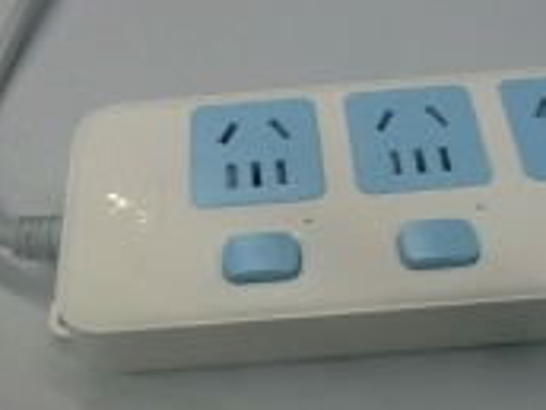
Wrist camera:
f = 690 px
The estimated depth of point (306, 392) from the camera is 0.18 metres.
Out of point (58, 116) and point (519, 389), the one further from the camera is point (58, 116).
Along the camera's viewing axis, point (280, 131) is 0.19 metres out.
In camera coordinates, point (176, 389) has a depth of 0.18 metres.
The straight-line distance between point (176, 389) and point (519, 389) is 0.09 metres.
